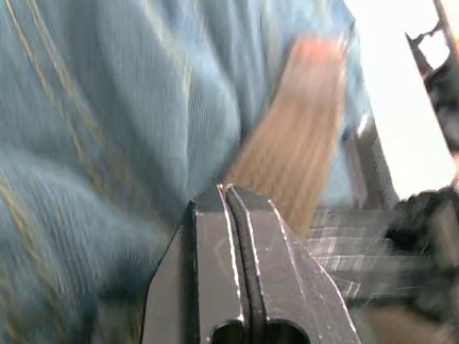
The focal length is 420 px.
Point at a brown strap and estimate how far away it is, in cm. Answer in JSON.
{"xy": [281, 164], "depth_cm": 12.7}
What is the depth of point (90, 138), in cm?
9.9
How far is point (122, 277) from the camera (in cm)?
8.0
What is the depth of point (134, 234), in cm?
8.9
